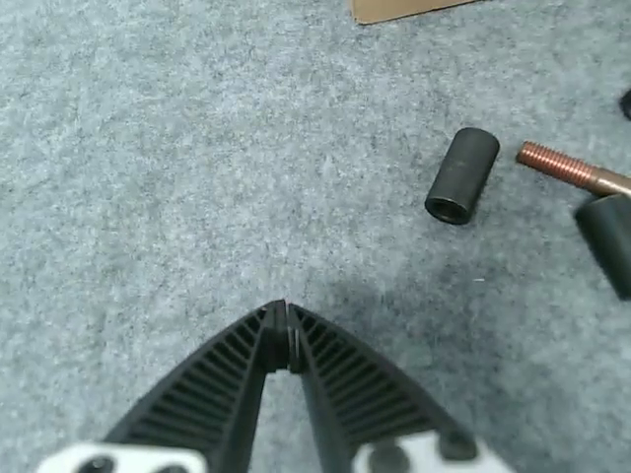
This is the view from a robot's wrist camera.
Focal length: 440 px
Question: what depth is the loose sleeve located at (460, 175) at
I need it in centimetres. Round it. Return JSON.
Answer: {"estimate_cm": 16}

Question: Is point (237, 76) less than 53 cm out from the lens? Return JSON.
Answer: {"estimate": true}

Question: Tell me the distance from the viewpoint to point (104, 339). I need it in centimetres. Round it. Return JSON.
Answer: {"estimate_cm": 17}

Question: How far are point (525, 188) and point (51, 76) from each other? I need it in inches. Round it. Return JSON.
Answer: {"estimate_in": 9}

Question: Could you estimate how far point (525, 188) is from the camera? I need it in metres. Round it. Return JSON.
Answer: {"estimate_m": 0.18}

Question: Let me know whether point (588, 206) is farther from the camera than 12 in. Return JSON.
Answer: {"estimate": false}

